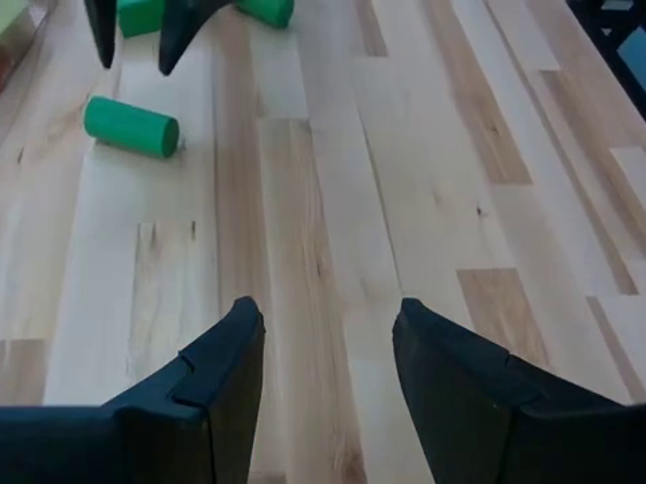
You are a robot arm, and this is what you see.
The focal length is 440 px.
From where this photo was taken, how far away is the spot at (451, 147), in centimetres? 37.4 cm
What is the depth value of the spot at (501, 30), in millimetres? 471 mm
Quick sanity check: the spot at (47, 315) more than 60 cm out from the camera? no
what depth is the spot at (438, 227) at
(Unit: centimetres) 33.0 cm
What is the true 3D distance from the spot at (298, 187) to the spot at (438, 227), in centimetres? 10.8 cm
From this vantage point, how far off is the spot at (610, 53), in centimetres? 47.8 cm
